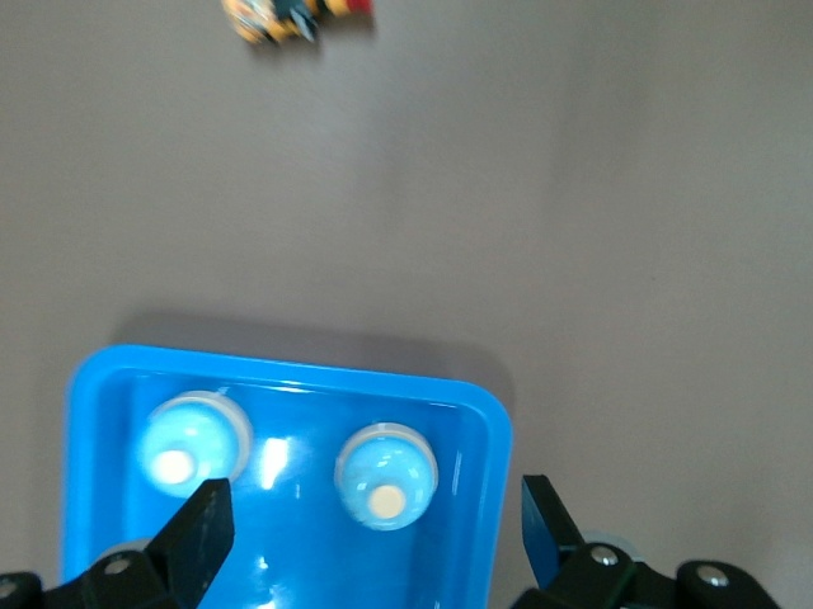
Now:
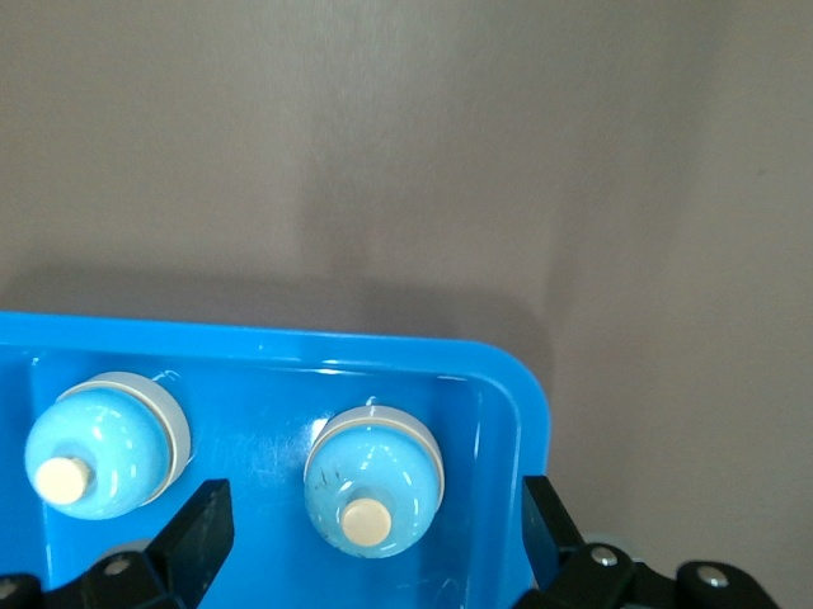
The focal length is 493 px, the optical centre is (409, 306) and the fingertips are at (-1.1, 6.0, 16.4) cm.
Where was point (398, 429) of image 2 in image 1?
[408, 439]
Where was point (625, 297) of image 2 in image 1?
[566, 357]
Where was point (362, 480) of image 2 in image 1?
[383, 473]
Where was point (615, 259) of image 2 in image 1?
[560, 331]
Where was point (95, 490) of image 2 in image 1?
[196, 474]
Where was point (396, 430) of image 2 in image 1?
[407, 440]
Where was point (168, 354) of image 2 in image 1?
[240, 379]
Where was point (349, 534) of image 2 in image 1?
[372, 511]
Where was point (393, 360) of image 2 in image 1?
[404, 392]
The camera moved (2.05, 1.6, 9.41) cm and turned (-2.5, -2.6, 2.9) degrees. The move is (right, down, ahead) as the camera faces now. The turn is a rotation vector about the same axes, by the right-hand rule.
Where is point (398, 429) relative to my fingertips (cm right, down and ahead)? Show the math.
In image 1: (408, 439)
Lens distortion: small
Without the rotation = (408, 439) rotated by (2.5, 2.6, -2.9) degrees = (436, 416)
Shift in x = 436 - 398 = 38 px
Pixels from centre = 436 - 409 = 27 px
Depth = (focal length × move right - pixels from centre × move ahead) / shift = (493 × 2.05 - 27 × 9.41) / 38 = (1010.65 - 254.07) / 38 = 756.58 / 38 = 19.9 cm
Right of the camera = (x - centre x) × depth / focal length = (398 - 409) × 19.9 / 493 = -0.4 cm
Down from the camera = (y - centre y) × depth / focal length = (429 - 306) × 19.9 / 493 = 5.0 cm
Offset = (right, down, depth) - fingertips = (-0.4, 5.0, 19.9) - (-1.1, 6.0, 16.4) = (0.7, -1.0, 3.5) cm
Between the fingers? no
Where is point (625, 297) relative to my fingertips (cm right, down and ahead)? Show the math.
In image 1: (566, 357)
Lens distortion: small
Without the rotation = (566, 357) rotated by (2.5, 2.6, -2.9) degrees = (592, 327)
Shift in x = 592 - 625 = -33 px
Pixels from centre = 592 - 409 = 183 px
Depth = (focal length × move right - pixels from centre × move ahead) / shift = (493 × 2.05 - 183 × 9.41) / (-33) = (1010.65 - 1722.03) / (-33) = -711.38 / (-33) = 21.6 cm
Right of the camera = (x - centre x) × depth / focal length = (625 - 409) × 21.6 / 493 = 9.5 cm
Down from the camera = (y - centre y) × depth / focal length = (297 - 306) × 21.6 / 493 = -0.4 cm
Offset = (right, down, depth) - fingertips = (9.5, -0.4, 21.6) - (-1.1, 6.0, 16.4) = (10.6, -6.4, 5.2) cm
Between the fingers? no
